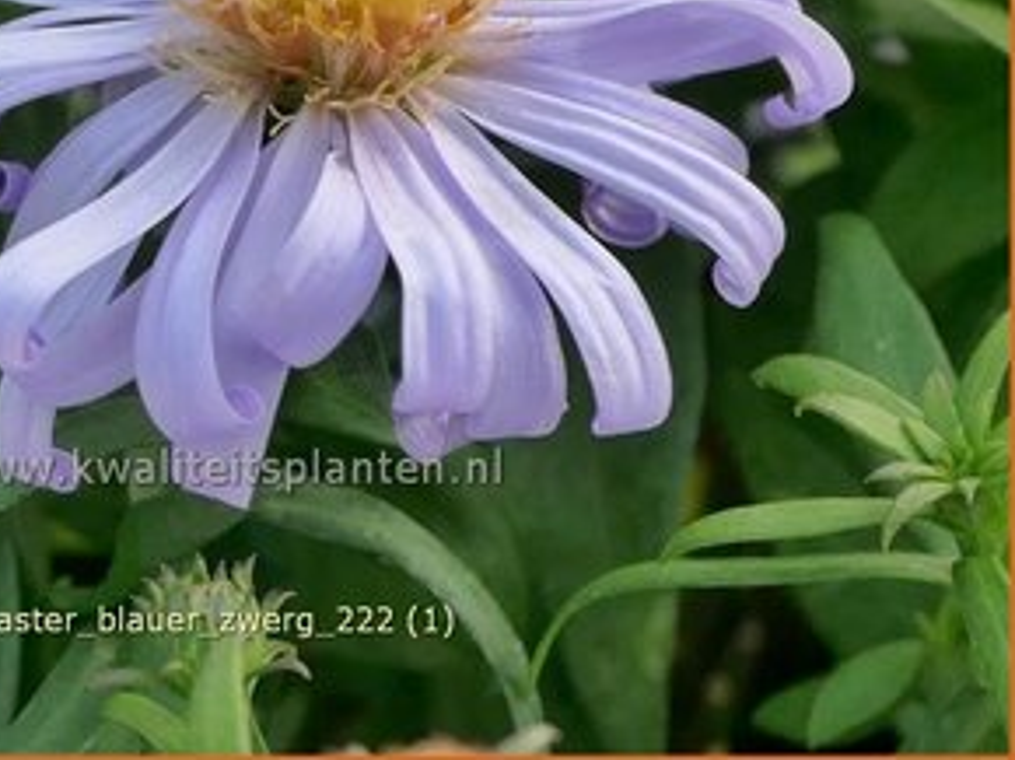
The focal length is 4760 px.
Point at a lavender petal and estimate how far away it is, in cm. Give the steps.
Location: (680, 40)
Edge pixels: (488, 22), (848, 61)
Size in the image = √((848 - 488)² + (61 - 22)²) = 362 px
Physical size ≈ 1.4 cm
Depth = focal length · physical size / size in the image = 4760 · 1.4 / 362 = 18.4 cm
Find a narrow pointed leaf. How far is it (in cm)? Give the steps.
Location: (747, 579)
Edge pixels: (568, 600), (946, 558)
Size in the image = √((946 - 568)² + (600 - 558)²) = 380 px
Physical size ≈ 1.4 cm
Depth = focal length · physical size / size in the image = 4760 · 1.4 / 380 = 17.5 cm
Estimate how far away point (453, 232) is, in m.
0.174
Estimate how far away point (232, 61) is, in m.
0.183
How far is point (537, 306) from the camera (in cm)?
17.2
